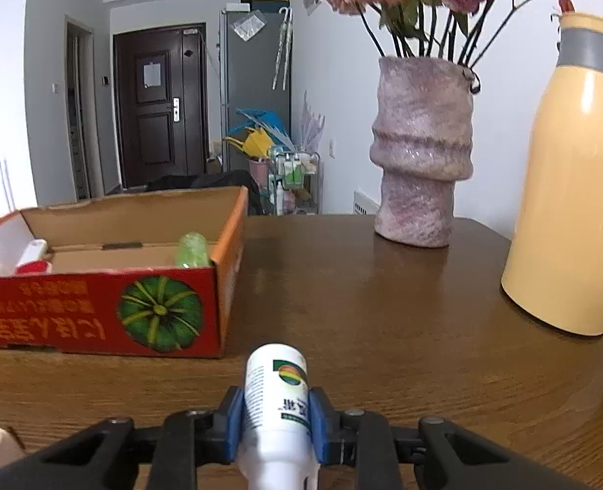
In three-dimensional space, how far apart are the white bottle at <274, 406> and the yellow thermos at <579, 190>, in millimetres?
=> 314 millimetres
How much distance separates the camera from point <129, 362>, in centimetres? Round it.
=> 23 centimetres
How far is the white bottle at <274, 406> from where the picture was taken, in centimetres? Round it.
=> 12 centimetres
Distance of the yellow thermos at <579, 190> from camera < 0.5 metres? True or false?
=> true
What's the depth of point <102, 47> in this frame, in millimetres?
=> 3539 millimetres
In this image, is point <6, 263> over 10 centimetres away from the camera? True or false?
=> true
